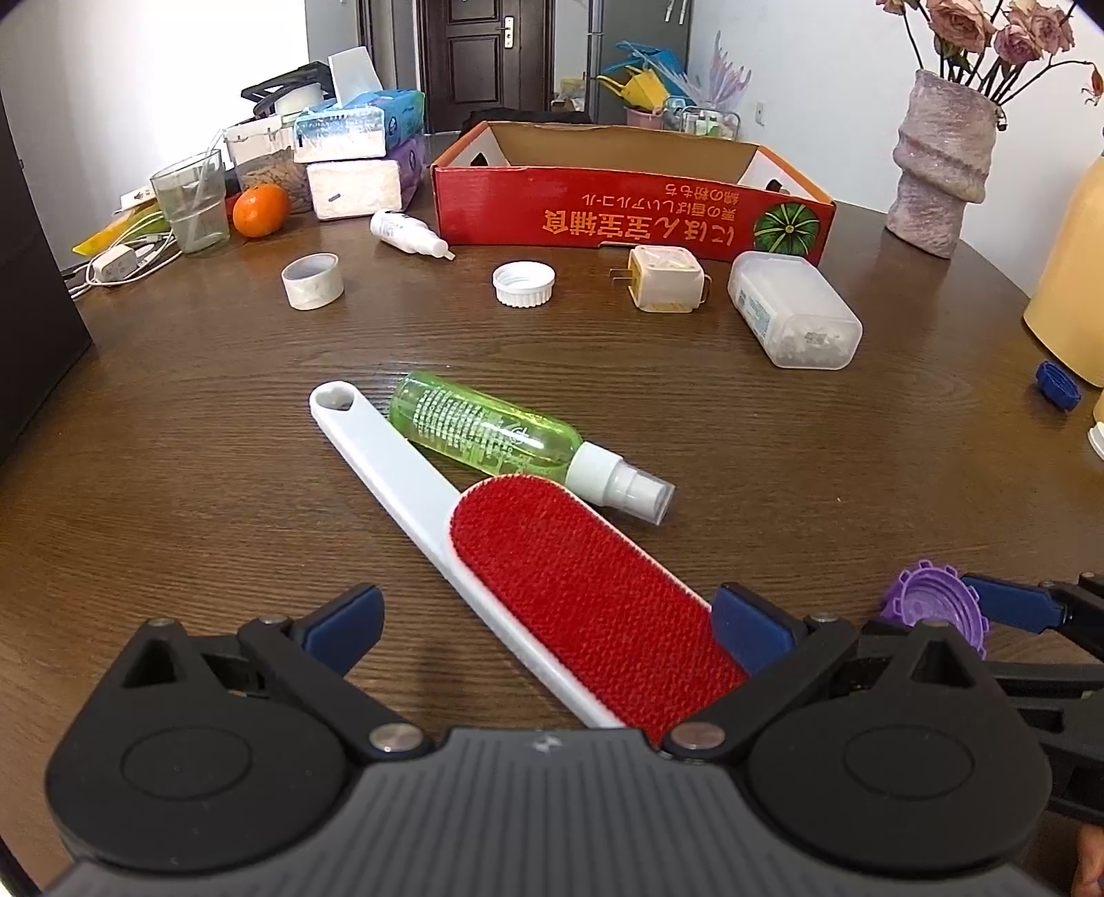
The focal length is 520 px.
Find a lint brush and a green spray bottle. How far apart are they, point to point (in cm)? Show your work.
Lint brush: at (553, 573), depth: about 16.7 cm
Green spray bottle: at (484, 432), depth: about 21.5 cm
Gap in the image plane: about 5.7 cm
Depth gap = 21.5 - 16.7 = 4.8 cm
Total distance = sqrt(gap in the image plane^2 + depth gap^2) = sqrt(5.7^2 + 4.8^2) = 7.5 cm
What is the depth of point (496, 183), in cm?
36.0
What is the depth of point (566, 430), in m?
0.216
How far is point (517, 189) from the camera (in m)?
0.363
